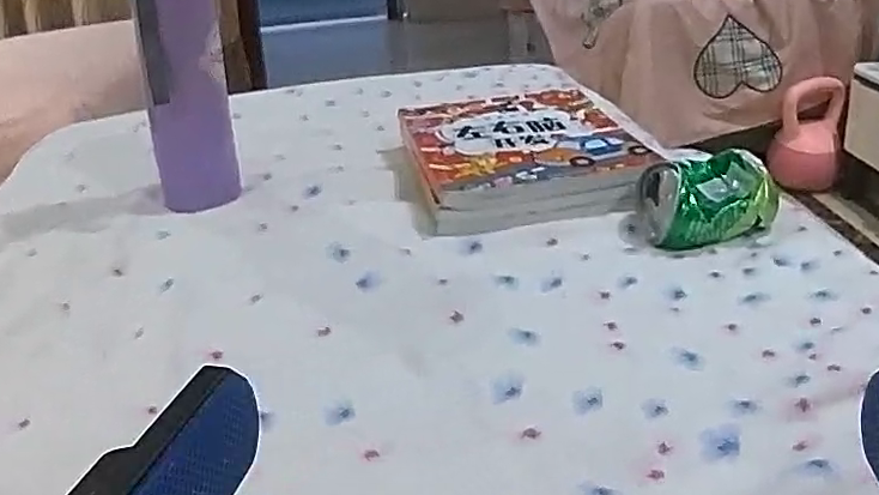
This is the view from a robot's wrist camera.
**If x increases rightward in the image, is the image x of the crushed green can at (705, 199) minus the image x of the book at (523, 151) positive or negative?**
Positive

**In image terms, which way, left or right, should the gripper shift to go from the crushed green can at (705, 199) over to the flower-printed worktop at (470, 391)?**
Left

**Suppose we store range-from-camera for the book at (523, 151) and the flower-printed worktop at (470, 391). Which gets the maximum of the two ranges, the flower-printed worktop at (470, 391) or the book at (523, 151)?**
The book

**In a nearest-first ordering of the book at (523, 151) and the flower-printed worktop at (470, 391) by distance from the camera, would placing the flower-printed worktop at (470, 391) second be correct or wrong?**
Wrong

